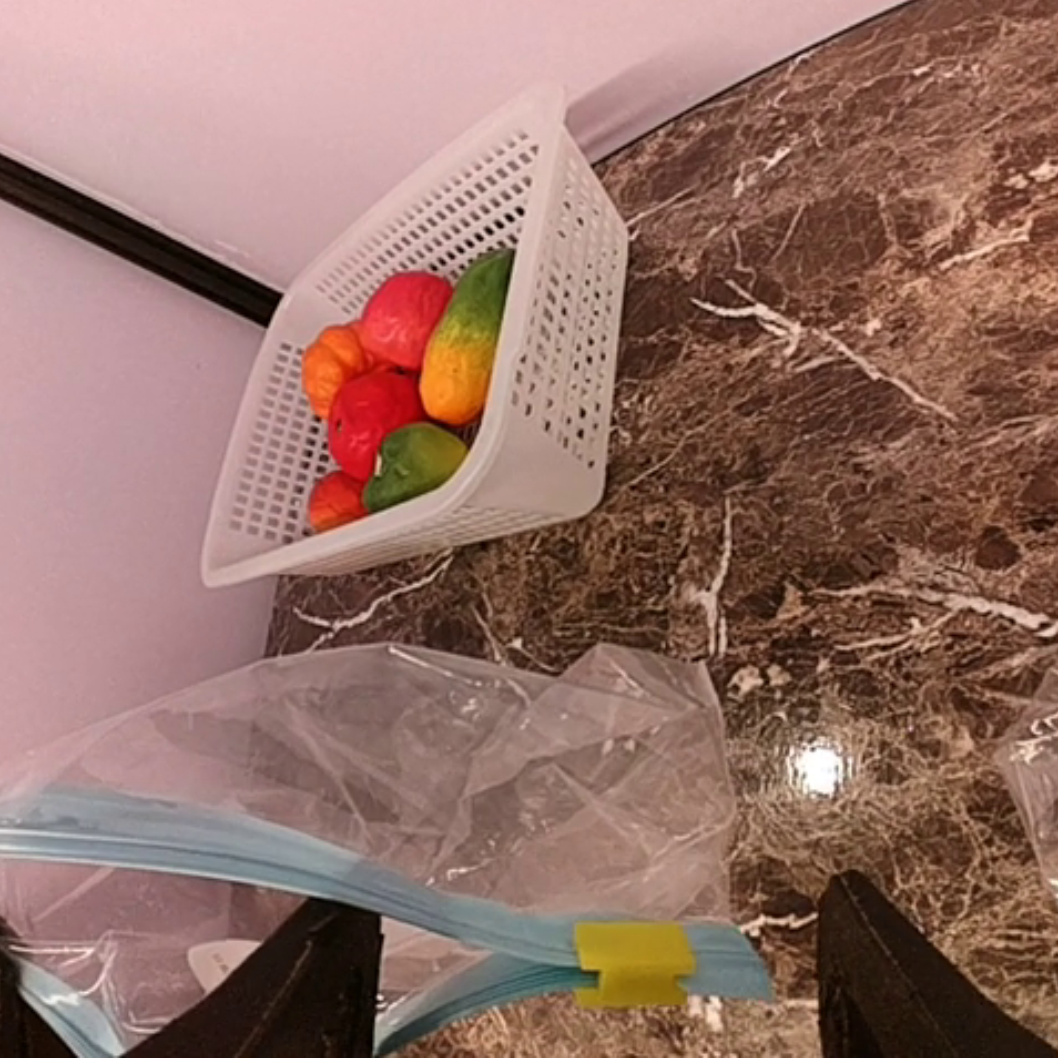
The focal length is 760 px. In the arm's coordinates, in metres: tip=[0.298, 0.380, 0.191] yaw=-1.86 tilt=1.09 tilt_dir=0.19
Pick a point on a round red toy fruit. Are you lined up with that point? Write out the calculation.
Round red toy fruit: at (378, 402)
Spot straight below the gripper: (641, 910)
Offset right in the picture ≈ -0.292 m
Offset up in the picture ≈ 0.288 m
Picture right, in the arm's axes = (cos(yaw), sin(yaw)) = (cos(-1.86), sin(-1.86)) = (-0.285, -0.958)
Picture up, in the arm's axes = (-sin(yaw), cos(yaw)) = (0.958, -0.285)
Move = offset right × picture right + offset up × picture up = -0.292 × (-0.285, -0.958) + 0.288 × (0.958, -0.285) = (0.359, 0.198) m
Target = tip + move = (0.298, 0.380) + (0.359, 0.198) = (0.657, 0.578) m
Length of the move = √(0.359² + 0.198²) = 0.410 m
Lined up (within 0.02 m)? 0.410 ≥ 0.02, so no
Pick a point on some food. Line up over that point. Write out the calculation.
Food: at (462, 349)
Spot straight below the gripper: (641, 910)
Offset right in the picture ≈ -0.216 m
Offset up in the picture ≈ 0.292 m
Picture right, in the arm's axes = (cos(yaw), sin(yaw)) = (cos(-1.86), sin(-1.86)) = (-0.285, -0.958)
Picture up, in the arm's axes = (-sin(yaw), cos(yaw)) = (0.958, -0.285)
Move = offset right × picture right + offset up × picture up = -0.216 × (-0.285, -0.958) + 0.292 × (0.958, -0.285) = (0.341, 0.124) m
Target = tip + move = (0.298, 0.380) + (0.341, 0.124) = (0.639, 0.504) m
Length of the move = √(0.341² + 0.124²) = 0.363 m
Lined up before the move (within 0.02 m)? 0.363 ≥ 0.02, so no
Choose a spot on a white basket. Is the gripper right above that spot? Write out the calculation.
White basket: at (486, 194)
Spot straight below the gripper: (641, 910)
Offset right in the picture ≈ -0.185 m
Offset up in the picture ≈ 0.394 m
Picture right, in the arm's axes = (cos(yaw), sin(yaw)) = (cos(-1.86), sin(-1.86)) = (-0.285, -0.958)
Picture up, in the arm's axes = (-sin(yaw), cos(yaw)) = (0.958, -0.285)
Move = offset right × picture right + offset up × picture up = -0.185 × (-0.285, -0.958) + 0.394 × (0.958, -0.285) = (0.430, 0.065) m
Target = tip + move = (0.298, 0.380) + (0.430, 0.065) = (0.728, 0.445) m
Length of the move = √(0.430² + 0.065²) = 0.435 m
Lined up (within 0.02 m)? 0.435 ≥ 0.02, so no
